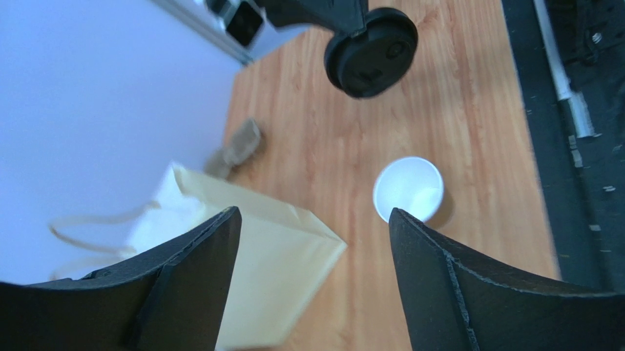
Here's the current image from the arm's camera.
| spatial distance the bag at column 256, row 270 to point column 19, row 27 | 64.5 centimetres |
| the lid at column 371, row 50 or the bag at column 256, row 270 farther away | the bag |
| the cup at column 409, row 188 observed depth | 43.5 centimetres |
| depth offset point column 68, row 185 relative to point column 193, row 282 | 50.3 centimetres |
